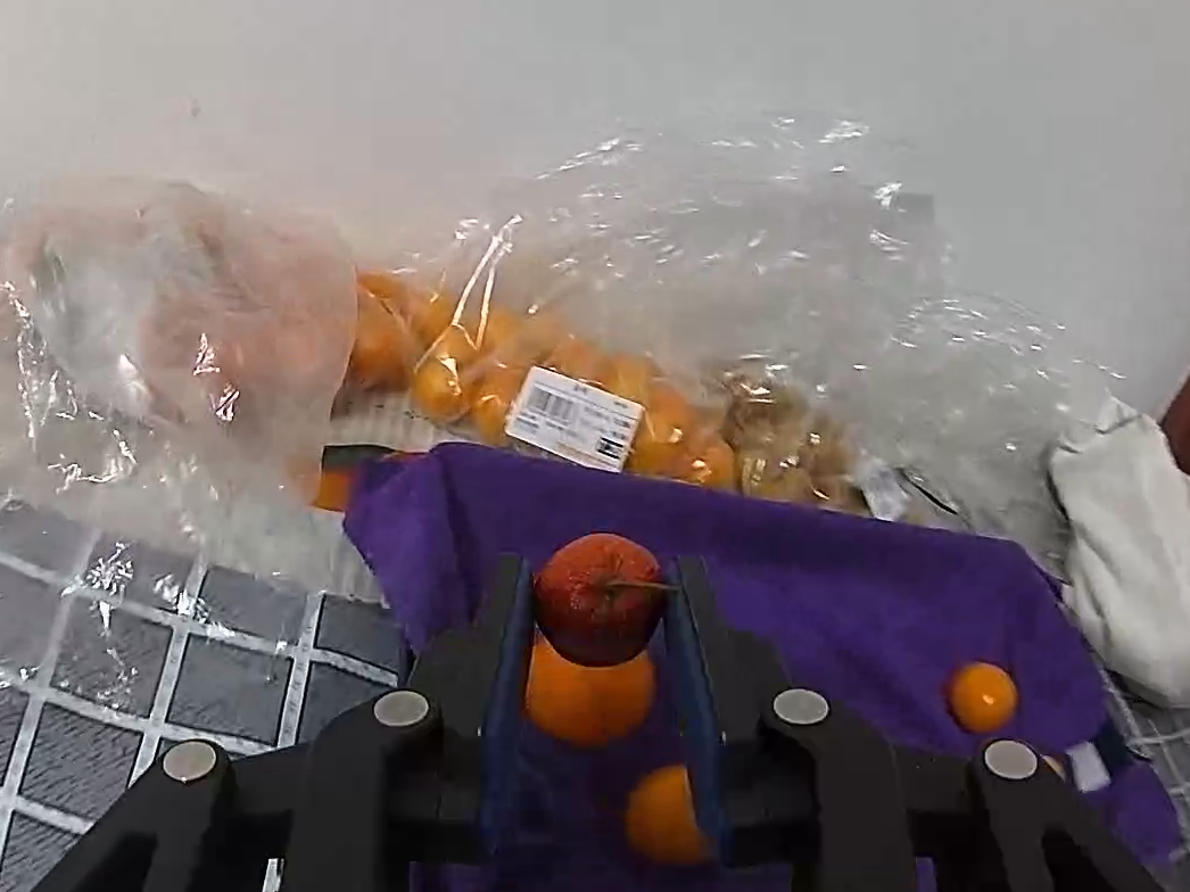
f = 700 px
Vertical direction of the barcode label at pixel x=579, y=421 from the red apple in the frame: up
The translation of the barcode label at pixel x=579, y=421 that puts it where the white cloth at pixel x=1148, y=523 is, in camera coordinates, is 363 mm right, 70 mm down and 10 mm forward.
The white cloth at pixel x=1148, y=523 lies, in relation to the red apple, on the right side of it in the image.
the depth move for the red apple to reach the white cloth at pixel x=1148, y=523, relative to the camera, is farther
